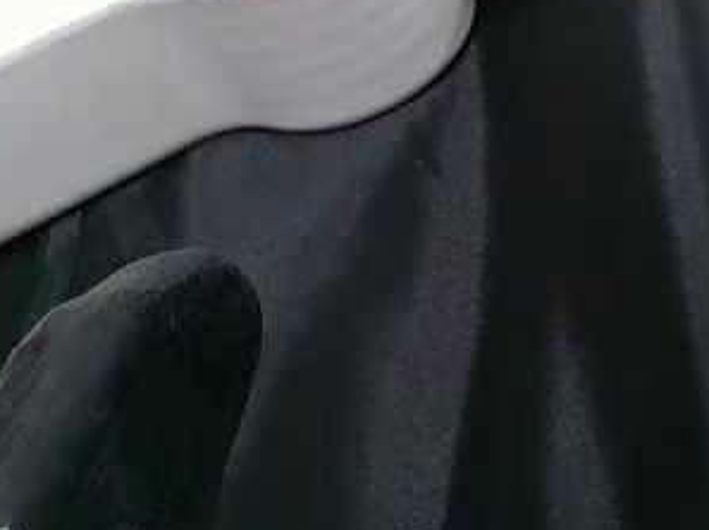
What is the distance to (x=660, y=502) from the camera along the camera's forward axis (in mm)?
132

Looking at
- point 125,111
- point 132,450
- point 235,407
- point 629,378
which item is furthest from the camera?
point 125,111

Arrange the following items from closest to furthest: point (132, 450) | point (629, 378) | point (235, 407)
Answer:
1. point (132, 450)
2. point (235, 407)
3. point (629, 378)

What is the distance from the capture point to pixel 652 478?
0.134 metres

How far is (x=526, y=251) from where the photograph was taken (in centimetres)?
16.6

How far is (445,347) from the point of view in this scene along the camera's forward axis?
161 millimetres

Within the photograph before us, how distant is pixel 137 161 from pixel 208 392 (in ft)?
0.420

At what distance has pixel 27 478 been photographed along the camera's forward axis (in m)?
0.067

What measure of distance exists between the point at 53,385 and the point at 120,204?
14.1 cm

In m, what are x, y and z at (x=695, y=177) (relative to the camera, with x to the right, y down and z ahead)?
(0.057, -0.014, 0.156)

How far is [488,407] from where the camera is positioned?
0.152 meters

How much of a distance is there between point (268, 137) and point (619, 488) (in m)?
0.109

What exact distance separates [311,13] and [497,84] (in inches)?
1.63

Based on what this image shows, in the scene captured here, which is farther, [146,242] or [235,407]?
[146,242]

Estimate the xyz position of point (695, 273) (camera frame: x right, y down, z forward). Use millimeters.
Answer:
(52, 1, 146)

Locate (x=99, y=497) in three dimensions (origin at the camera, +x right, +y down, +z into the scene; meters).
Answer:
(-0.018, 0.016, 0.071)

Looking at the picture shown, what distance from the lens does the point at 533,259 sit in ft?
0.539

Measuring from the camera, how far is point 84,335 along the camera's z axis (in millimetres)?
82

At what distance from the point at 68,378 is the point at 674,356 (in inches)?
3.70

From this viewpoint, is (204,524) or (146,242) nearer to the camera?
(204,524)

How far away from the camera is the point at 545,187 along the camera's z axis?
172mm

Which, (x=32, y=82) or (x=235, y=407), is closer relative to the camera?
(x=235, y=407)

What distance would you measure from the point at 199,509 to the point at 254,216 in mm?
110
